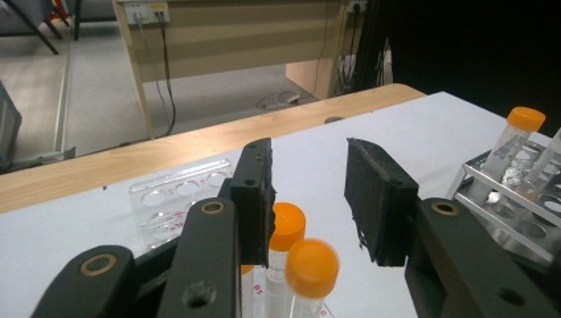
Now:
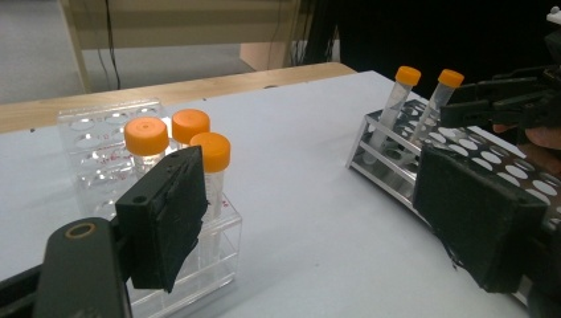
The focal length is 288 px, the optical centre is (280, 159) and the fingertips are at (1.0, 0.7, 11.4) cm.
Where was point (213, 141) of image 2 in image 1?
[316, 262]
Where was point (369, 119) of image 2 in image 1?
[468, 169]
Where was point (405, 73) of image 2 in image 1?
[522, 117]
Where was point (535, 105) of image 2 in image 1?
out of view
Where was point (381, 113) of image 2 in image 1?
[485, 160]
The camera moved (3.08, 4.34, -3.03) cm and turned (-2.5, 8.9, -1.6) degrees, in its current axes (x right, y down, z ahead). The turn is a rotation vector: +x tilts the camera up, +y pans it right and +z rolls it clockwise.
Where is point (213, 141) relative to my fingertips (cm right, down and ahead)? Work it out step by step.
Match in image 1: (316, 262)
Lens distortion: small
Corrected for the turn = (316, 262) rotated by (2.5, -8.9, 1.6) degrees = (268, 248)
Parallax in y = 248 - 141 = 107 px
Pixels from centre = 248 - 159 = 89 px
Depth = (focal length · move down - pixels from centre · move ahead) / parallax = (288 · 4.34 - 89 · (-3.03)) / 107 = (1249.92 - (-269.67)) / 107 = 1519.59 / 107 = 14.2 cm
Right of the camera = (x - centre x) · depth / focal length = (213 - 280) · 14.2 / 288 = -3.3 cm
Down from the camera = (y - centre y) · depth / focal length = (141 - 159) · 14.2 / 288 = -0.9 cm
Offset = (right, down, depth) - fingertips = (-3.3, -0.9, 14.2) - (1.0, 0.7, 11.4) = (-4.3, -1.6, 2.8) cm
Would closing now pinch that exact spot? no
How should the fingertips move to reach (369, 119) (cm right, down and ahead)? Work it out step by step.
Match in image 1: (468, 169)
Lens distortion: small
Corrected for the turn = (468, 169) rotated by (2.5, -8.9, 1.6) degrees = (409, 160)
Parallax in y = 160 - 119 = 41 px
Pixels from centre = 160 - 159 = 1 px
Depth = (focal length · move down - pixels from centre · move ahead) / parallax = (288 · 4.34 - 1 · (-3.03)) / 41 = (1249.92 - (-3.03)) / 41 = 1252.95 / 41 = 30.6 cm
Right of the camera = (x - centre x) · depth / focal length = (369 - 280) · 30.6 / 288 = 9.5 cm
Down from the camera = (y - centre y) · depth / focal length = (119 - 159) · 30.6 / 288 = -4.2 cm
Offset = (right, down, depth) - fingertips = (9.5, -4.2, 30.6) - (1.0, 0.7, 11.4) = (8.5, -4.9, 19.2) cm
Would closing now pinch that exact spot? no
